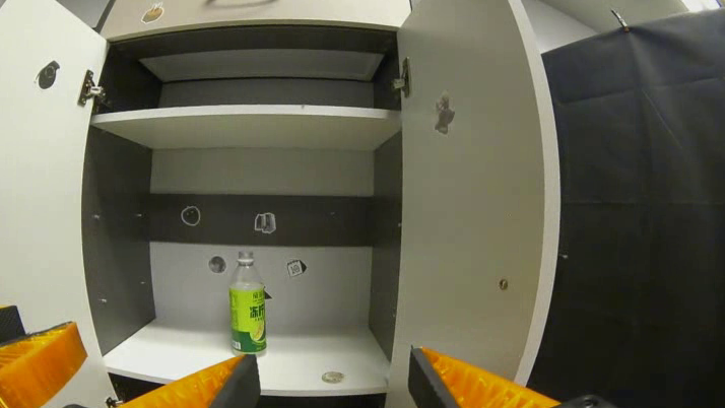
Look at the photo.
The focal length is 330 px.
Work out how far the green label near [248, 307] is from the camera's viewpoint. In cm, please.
48.3 centimeters
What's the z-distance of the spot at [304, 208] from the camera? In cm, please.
64.1 centimeters
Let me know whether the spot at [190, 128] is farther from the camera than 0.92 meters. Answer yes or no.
no
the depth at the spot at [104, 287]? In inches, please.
15.3 inches
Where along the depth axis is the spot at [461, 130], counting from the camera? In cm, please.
27.9 centimeters
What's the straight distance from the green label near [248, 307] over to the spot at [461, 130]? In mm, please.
435 millimeters
